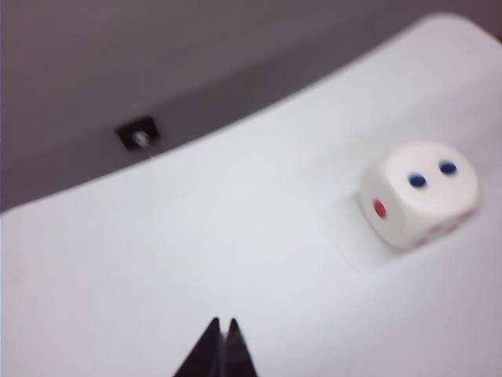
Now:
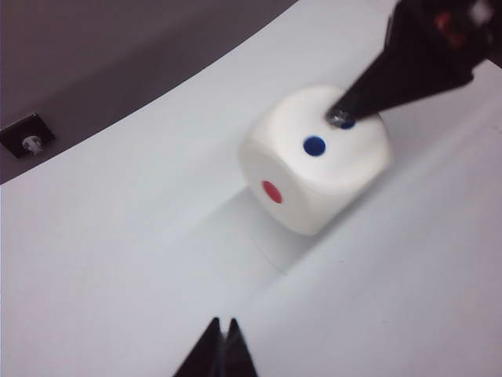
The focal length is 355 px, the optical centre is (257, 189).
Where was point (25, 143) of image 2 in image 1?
[136, 138]
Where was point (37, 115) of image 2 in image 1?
[149, 116]
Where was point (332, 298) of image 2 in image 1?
[410, 304]
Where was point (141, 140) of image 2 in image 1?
[249, 144]
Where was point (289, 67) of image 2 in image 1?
[387, 92]
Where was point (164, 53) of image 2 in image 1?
[261, 70]
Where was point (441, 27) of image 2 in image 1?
moved
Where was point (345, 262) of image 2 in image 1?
[425, 275]
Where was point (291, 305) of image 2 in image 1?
[369, 304]
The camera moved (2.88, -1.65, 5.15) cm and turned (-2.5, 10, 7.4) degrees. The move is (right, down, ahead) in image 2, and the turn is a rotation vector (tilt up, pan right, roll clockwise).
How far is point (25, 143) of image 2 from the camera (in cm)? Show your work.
In image 1: (136, 138)
Lens distortion: small
Corrected for the turn = (136, 138) rotated by (2.5, -10, -7.4) degrees = (53, 139)
Disparity in x = 53 - 25 = 28 px
Pixels from centre = 53 - 257 = -204 px
Depth = (focal length * move right - pixels from centre * move ahead) / disparity = (355 * 2.88 - (-204) * 5.15) / 28 = (1022.4 - (-1050.6)) / 28 = 2073 / 28 = 74.0 cm
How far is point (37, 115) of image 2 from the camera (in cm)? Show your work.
In image 1: (149, 116)
Lens distortion: small
Corrected for the turn = (149, 116) rotated by (2.5, -10, -7.4) degrees = (65, 114)
Disparity in x = 65 - 37 = 28 px
Pixels from centre = 65 - 257 = -192 px
Depth = (focal length * move right - pixels from centre * move ahead) / disparity = (355 * 2.88 - (-192) * 5.15) / 28 = (1022.4 - (-988.8)) / 28 = 2011.2 / 28 = 71.8 cm
